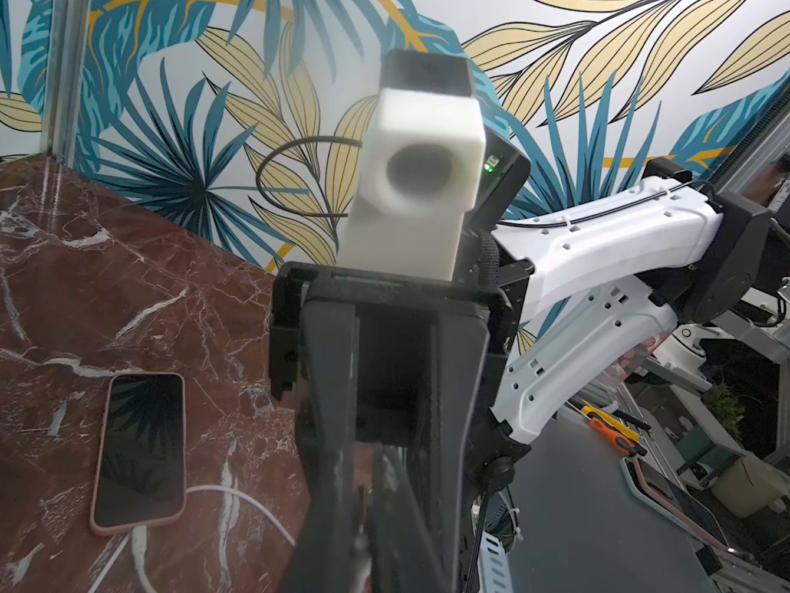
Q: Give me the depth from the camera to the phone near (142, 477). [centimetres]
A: Roughly 36.9cm from the viewpoint.
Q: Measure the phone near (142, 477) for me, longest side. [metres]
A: Estimated 0.144m.
